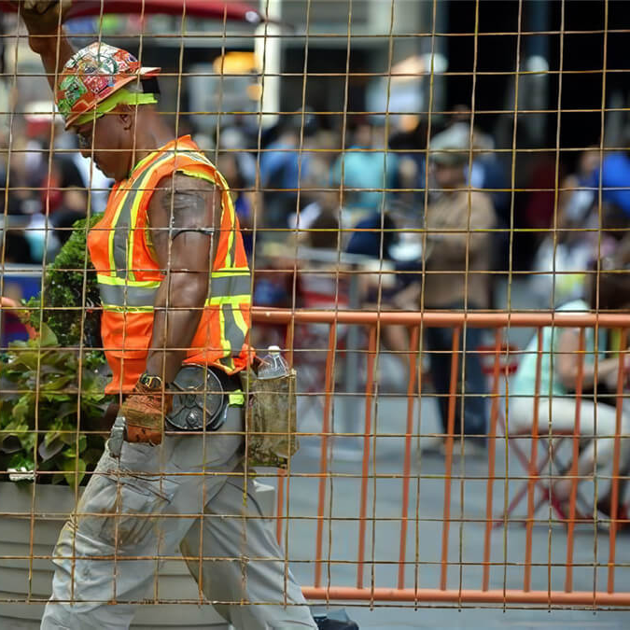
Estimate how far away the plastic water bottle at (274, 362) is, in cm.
868.0
